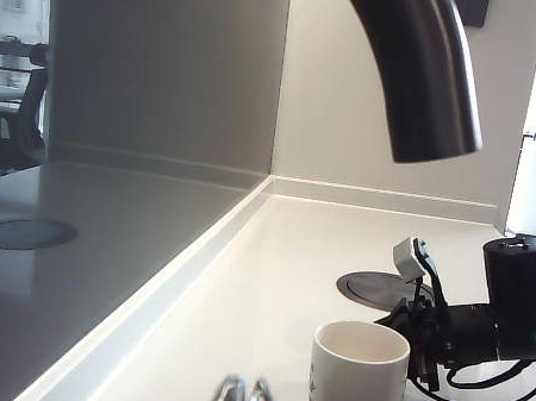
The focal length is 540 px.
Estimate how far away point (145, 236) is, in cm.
64.3
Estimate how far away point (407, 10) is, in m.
0.135
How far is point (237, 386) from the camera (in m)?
0.556
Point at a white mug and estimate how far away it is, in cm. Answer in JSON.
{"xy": [341, 396], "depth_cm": 45.9}
